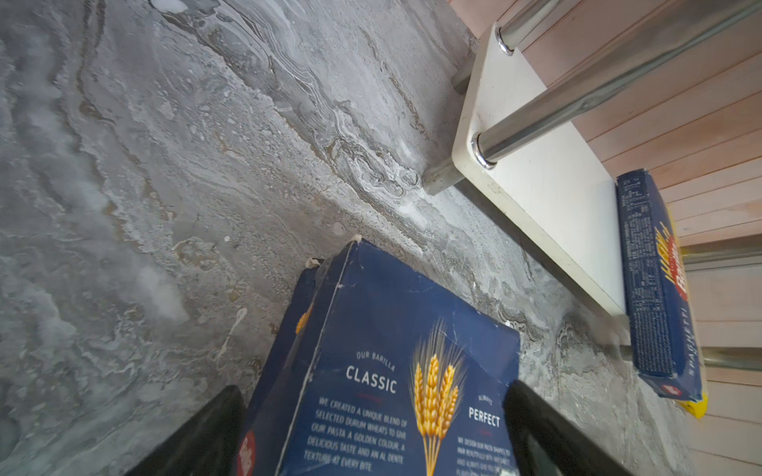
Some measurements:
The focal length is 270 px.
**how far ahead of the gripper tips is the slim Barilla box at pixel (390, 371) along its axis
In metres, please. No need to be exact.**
About 0.02 metres

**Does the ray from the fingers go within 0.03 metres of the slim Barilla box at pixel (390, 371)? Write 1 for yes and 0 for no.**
1

